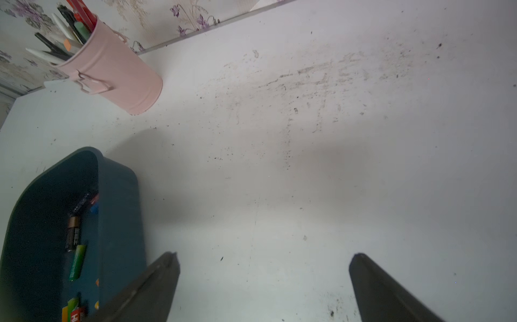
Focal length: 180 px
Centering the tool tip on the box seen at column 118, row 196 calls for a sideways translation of 17.9 centimetres to the left.
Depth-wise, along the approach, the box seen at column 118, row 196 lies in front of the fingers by 12.1 centimetres.
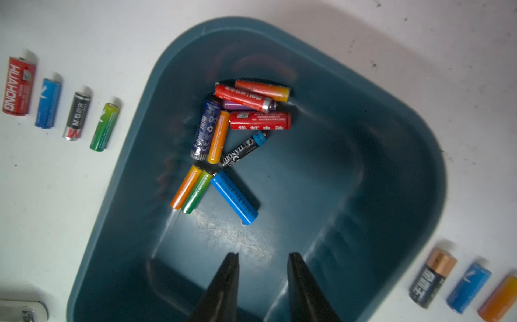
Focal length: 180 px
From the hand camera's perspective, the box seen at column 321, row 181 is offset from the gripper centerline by 0.4 centimetres up.
